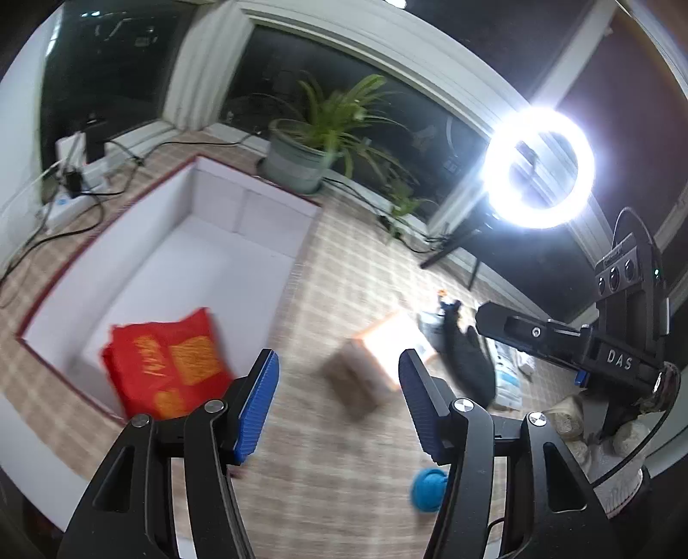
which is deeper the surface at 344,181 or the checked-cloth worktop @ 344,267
the surface at 344,181

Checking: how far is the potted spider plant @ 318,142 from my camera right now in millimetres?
458mm

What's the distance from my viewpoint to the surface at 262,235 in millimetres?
365mm

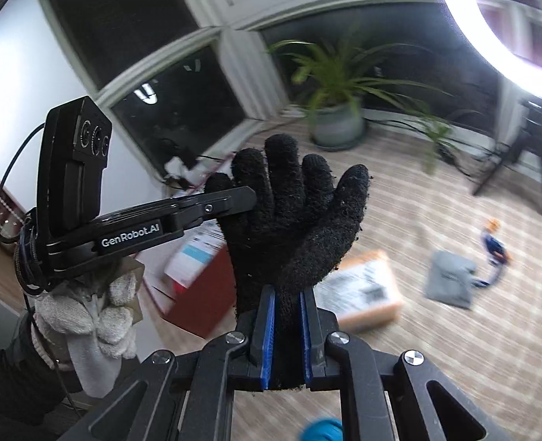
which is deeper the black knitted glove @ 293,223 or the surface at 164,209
the black knitted glove @ 293,223

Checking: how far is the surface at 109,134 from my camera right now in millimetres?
166mm

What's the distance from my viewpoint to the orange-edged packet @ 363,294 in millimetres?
255mm

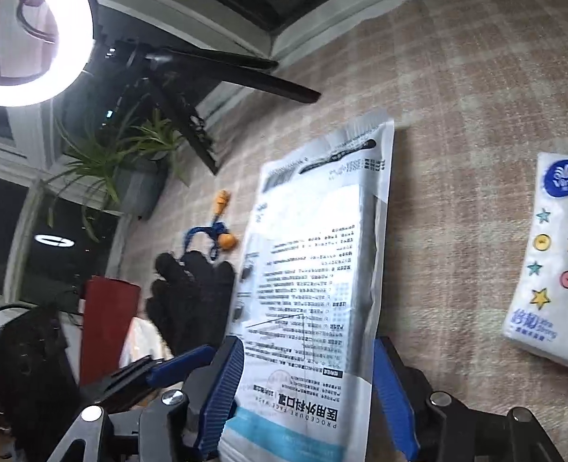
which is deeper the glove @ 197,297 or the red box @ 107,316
the red box

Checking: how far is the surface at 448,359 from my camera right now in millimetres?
100mm

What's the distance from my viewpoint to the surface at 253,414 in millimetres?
142mm

